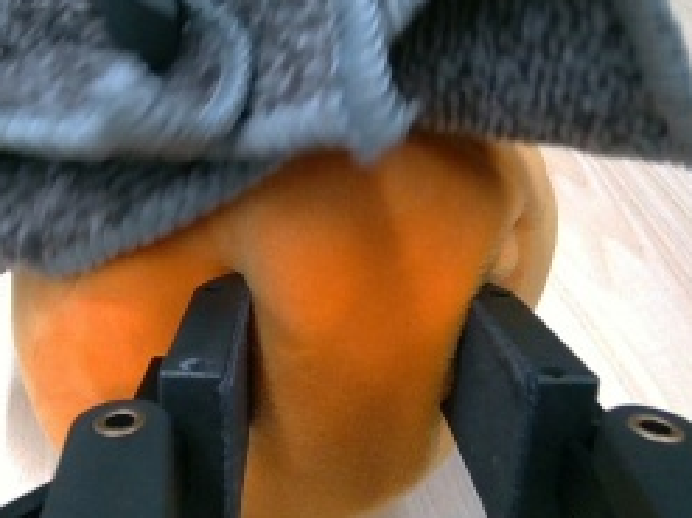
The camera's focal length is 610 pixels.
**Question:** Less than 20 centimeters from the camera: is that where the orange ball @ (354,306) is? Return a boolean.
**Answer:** True

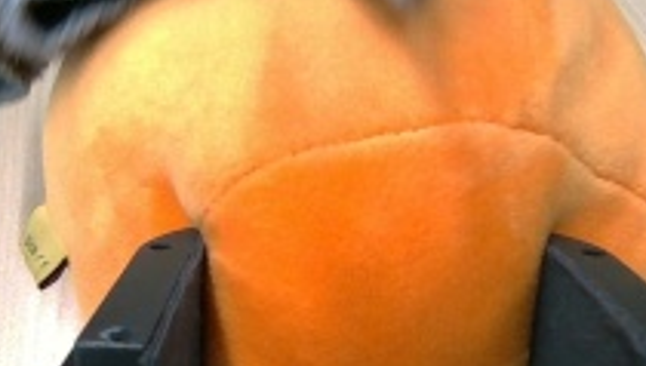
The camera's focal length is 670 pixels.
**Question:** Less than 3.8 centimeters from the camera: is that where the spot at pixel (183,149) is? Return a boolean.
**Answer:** False

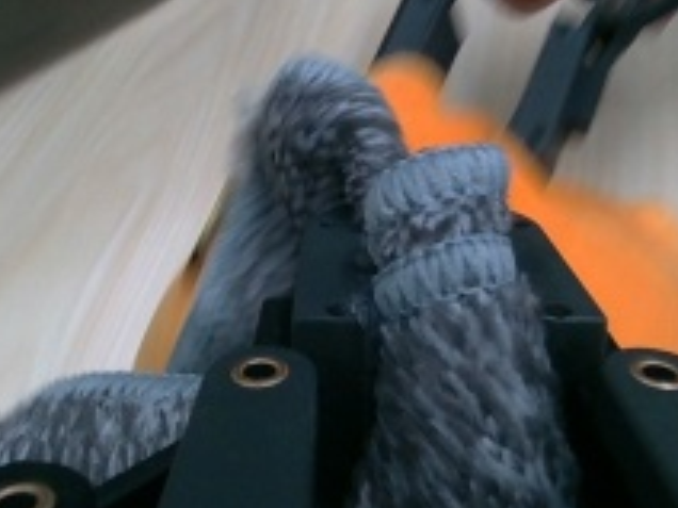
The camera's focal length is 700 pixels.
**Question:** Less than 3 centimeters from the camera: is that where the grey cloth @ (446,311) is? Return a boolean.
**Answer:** False

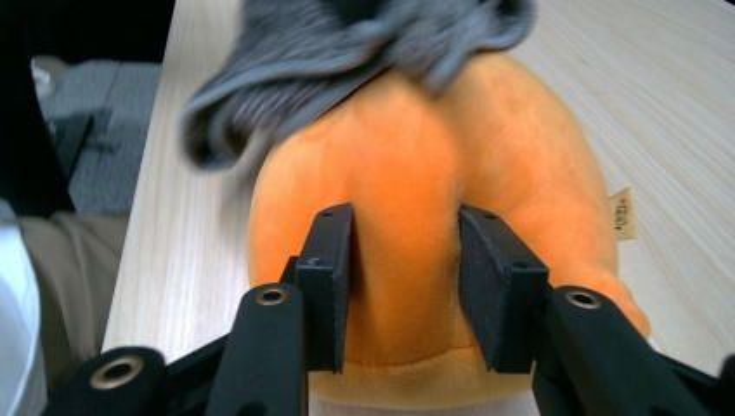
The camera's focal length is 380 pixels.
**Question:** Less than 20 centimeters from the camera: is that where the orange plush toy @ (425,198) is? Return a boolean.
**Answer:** True

